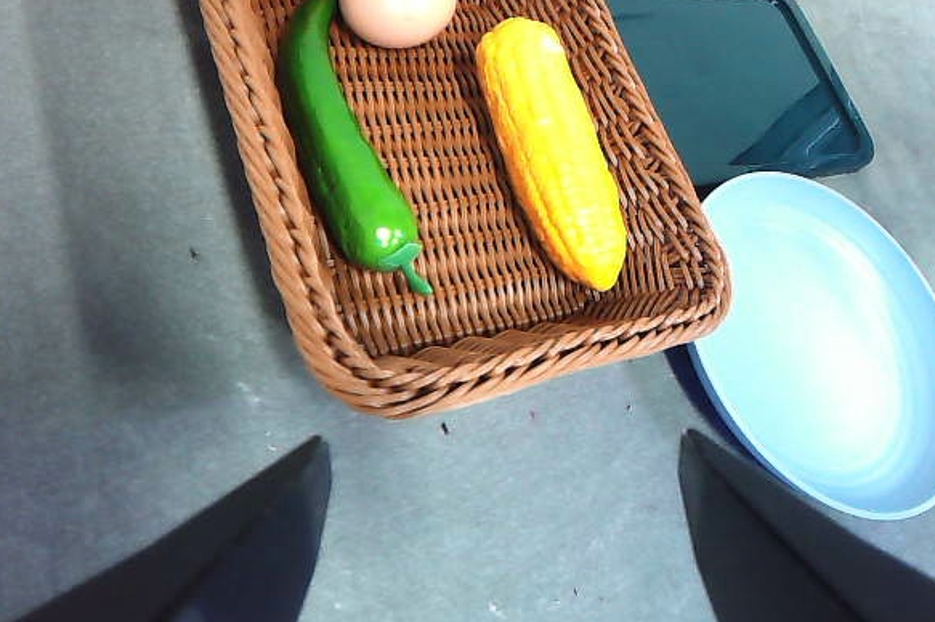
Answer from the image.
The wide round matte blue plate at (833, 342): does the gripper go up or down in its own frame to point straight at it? down
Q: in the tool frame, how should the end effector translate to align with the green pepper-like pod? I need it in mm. 69 millimeters left, then 15 millimeters up
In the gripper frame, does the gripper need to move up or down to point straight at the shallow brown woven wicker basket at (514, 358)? down
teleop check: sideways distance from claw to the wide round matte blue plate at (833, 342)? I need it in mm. 193 millimeters right
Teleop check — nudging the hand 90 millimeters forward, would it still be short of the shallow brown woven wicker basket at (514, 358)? yes
